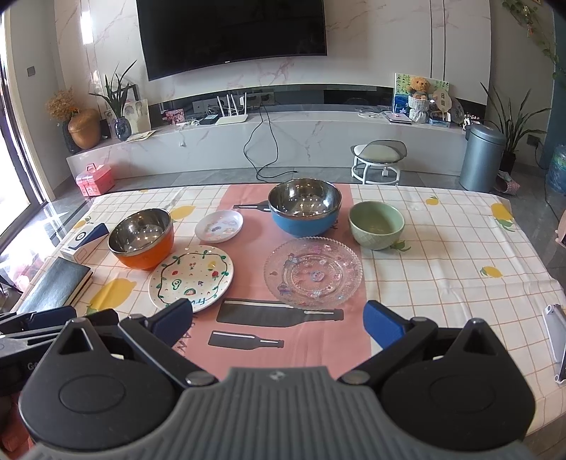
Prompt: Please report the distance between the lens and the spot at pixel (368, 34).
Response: 117.3 centimeters

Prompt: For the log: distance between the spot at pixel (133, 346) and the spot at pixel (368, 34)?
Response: 177.4 centimeters

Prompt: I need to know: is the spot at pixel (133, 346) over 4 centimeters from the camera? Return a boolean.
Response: true

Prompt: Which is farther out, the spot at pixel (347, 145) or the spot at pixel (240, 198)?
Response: the spot at pixel (347, 145)

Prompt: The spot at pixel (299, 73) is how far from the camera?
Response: 142.4 centimeters

